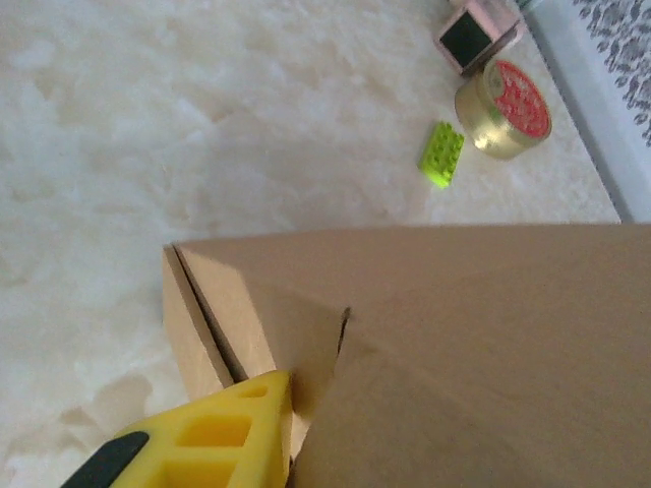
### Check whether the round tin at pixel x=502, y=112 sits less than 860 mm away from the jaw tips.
Yes.

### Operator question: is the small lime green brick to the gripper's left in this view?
No.

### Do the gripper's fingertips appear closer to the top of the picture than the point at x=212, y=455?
Yes.

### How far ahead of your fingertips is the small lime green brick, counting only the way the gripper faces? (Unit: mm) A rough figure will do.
In the gripper's forward direction, the gap from the tips to the small lime green brick measures 294 mm.

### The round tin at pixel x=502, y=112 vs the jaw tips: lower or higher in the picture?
In the picture, the round tin at pixel x=502, y=112 appears higher than the jaw tips.

